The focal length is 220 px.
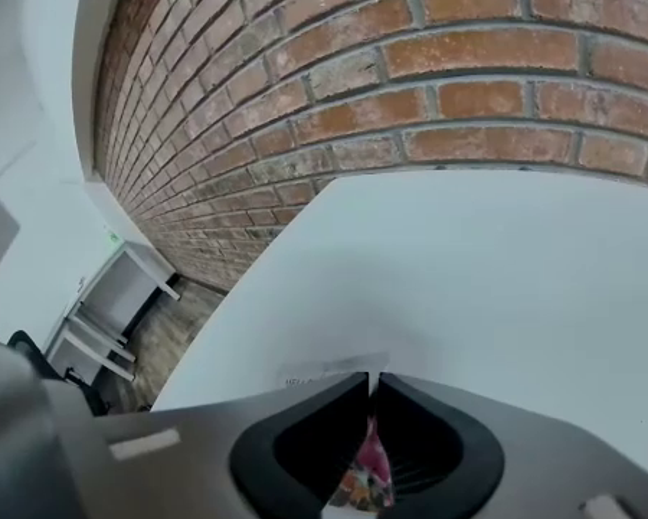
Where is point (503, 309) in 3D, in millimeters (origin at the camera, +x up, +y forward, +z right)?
(-32, 107, 114)

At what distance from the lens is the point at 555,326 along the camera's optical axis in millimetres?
81

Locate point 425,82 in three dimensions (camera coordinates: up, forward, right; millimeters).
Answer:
(218, 204, 109)

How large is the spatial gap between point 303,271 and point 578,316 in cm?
23.1

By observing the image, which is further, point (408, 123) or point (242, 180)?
point (242, 180)

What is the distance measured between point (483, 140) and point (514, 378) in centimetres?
27.4

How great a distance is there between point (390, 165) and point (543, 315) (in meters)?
0.288

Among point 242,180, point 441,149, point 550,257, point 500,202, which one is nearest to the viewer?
point 550,257

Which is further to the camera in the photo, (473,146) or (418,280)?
(473,146)

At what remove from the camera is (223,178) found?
56.8cm

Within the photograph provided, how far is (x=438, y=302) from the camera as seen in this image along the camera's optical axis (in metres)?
0.134

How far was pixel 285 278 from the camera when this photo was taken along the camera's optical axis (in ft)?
0.737

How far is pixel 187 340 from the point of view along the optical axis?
4.739 feet

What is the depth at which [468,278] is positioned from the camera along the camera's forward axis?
5.32 inches

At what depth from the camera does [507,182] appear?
194 millimetres

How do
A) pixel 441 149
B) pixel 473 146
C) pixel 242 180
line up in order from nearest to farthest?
pixel 473 146 → pixel 441 149 → pixel 242 180

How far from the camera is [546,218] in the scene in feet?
0.445

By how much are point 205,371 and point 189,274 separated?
2065 mm

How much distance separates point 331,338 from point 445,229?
0.141 m

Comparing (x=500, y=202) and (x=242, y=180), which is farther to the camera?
(x=242, y=180)

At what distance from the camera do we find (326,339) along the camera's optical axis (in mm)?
154

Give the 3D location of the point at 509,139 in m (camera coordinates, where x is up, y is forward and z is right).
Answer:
(0.156, 0.187, 0.215)

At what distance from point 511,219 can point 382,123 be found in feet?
0.710
